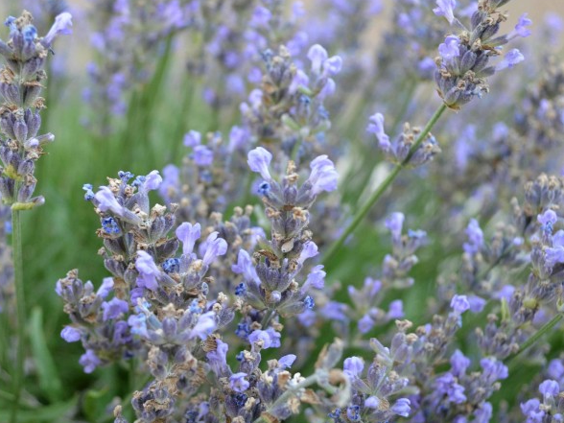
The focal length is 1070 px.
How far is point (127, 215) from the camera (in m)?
0.235
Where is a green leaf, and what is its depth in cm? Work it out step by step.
Pixel: (44, 359)
Edge pixels: (33, 310), (55, 401)
Apparent span = √((55 − 33)² + (401 − 310)²) = 94 px
Real span ≈ 2.9 cm
Depth = focal length × real span ÷ apparent span = 1070 × 2.9 ÷ 94 = 33.0 cm
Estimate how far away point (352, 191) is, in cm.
42.6
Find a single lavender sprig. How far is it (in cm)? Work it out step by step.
Pixel: (21, 103)
Edge pixels: (19, 208), (21, 13)
Apparent span = √((21 − 19)² + (208 − 13)²) = 195 px
Real span ≈ 4.4 cm
Depth = focal length × real span ÷ apparent span = 1070 × 4.4 ÷ 195 = 24.1 cm
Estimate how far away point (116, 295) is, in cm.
25.9
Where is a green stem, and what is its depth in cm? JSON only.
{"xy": [17, 313], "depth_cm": 27.2}
